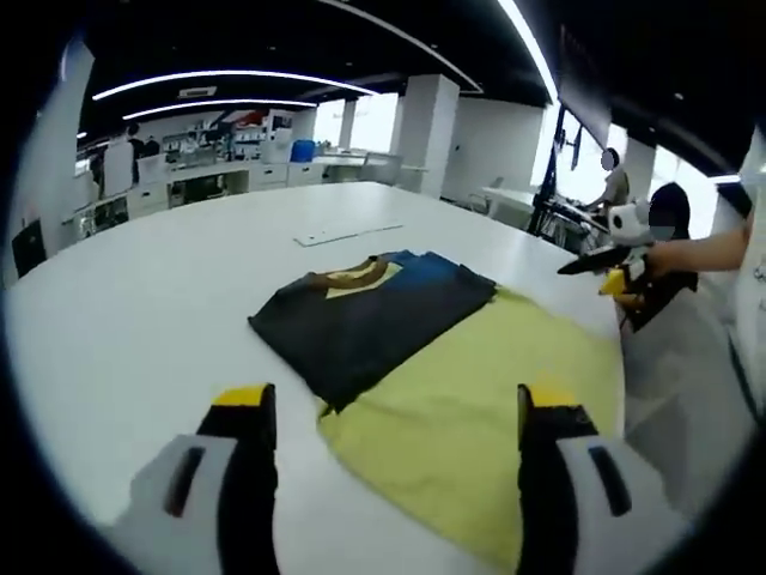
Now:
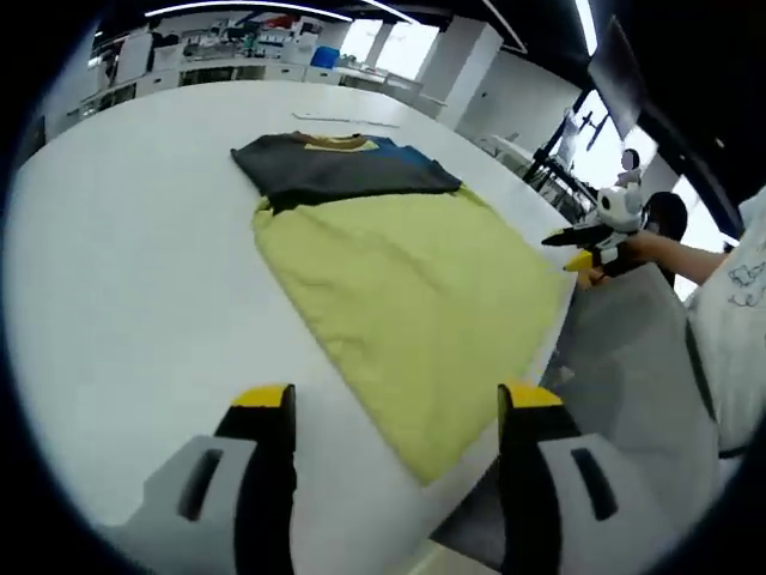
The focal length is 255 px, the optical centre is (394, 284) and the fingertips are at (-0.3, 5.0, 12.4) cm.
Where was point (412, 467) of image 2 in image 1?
out of view
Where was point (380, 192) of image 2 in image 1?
[429, 338]
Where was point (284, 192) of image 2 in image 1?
[341, 387]
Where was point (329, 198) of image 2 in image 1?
[385, 371]
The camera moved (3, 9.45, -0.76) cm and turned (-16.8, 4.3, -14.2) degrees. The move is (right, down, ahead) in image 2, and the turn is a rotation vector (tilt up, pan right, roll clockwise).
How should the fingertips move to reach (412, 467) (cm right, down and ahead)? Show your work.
Same point in image 1: out of view, so can't triangulate
Depth ≈ 12.0 cm
Right of the camera ≈ 1.1 cm
Down from the camera ≈ 10.7 cm
From the fingertips = (right, down, depth) − fingertips = (1.1, 10.7, 12.0) − (-0.3, 5.0, 12.4) = (1.4, 5.7, -0.4) cm
Between the fingers? no
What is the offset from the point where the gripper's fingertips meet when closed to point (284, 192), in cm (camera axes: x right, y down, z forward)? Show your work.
Same point in image 1: (341, 387)
Lens distortion: too large to triangulate
Depth ≈ 21.9 cm
Right of the camera ≈ -10.7 cm
Down from the camera ≈ -8.9 cm
From the fingertips = (right, down, depth) − fingertips = (-10.7, -8.9, 21.9) − (-0.3, 5.0, 12.4) = (-10.4, -13.9, 9.5) cm
Between the fingers? no
